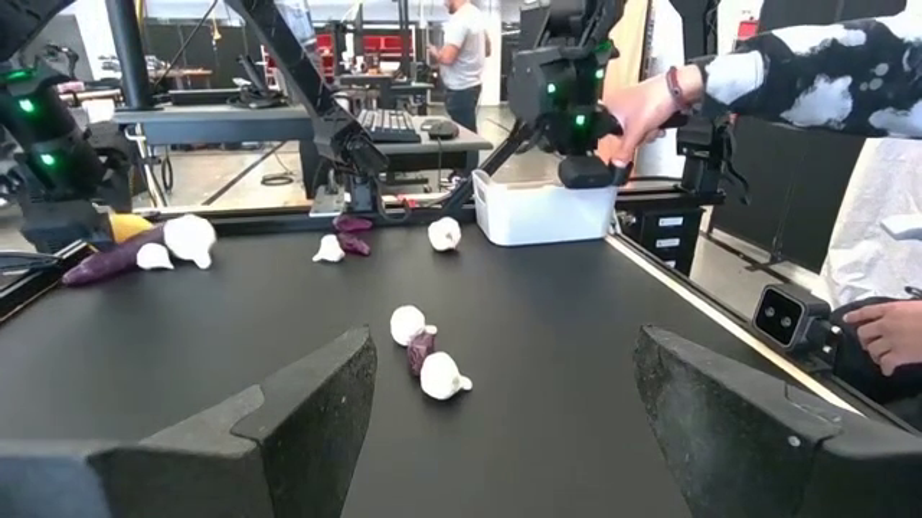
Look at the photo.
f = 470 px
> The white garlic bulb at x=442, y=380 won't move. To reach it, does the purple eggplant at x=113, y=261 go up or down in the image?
Down
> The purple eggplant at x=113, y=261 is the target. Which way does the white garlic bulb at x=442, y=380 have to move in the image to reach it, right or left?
Left
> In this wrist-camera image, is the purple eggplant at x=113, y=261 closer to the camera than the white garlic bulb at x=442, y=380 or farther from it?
Farther
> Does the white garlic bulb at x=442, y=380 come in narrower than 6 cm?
Yes
